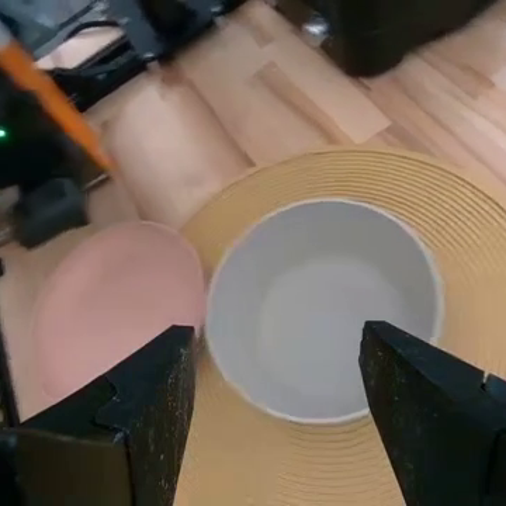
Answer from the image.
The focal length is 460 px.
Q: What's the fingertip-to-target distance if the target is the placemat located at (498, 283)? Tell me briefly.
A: 310 mm in a straight line.
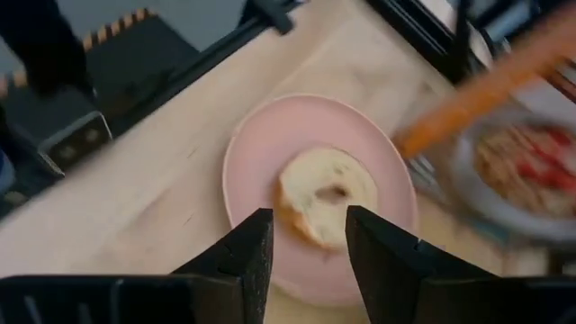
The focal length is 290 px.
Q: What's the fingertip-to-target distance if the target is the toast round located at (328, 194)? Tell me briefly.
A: 148 mm in a straight line.
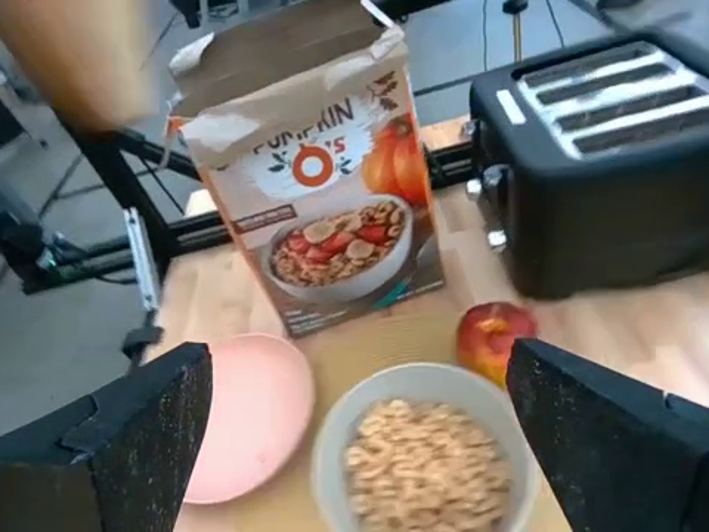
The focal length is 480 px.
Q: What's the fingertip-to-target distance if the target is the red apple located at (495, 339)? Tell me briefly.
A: 332 mm in a straight line.
